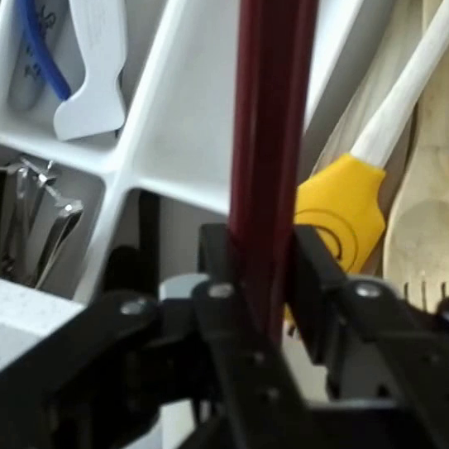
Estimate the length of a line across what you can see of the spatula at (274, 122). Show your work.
Actual span ≈ 1.6 cm
Endpoints: (234, 120), (303, 124)
Span in pixels = √((303 − 234)² + (124 − 120)²) = 69 px
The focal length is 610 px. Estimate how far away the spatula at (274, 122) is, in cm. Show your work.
Depth = focal length × actual span / span in pixels = 610 × 1.6 / 69 = 14.1 cm
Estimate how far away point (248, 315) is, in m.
0.120
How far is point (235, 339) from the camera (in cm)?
10.4
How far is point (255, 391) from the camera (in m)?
0.090
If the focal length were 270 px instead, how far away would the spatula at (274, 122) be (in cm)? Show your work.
Depth = focal length × actual span / span in pixels = 270 × 1.6 / 69 = 6.3 cm
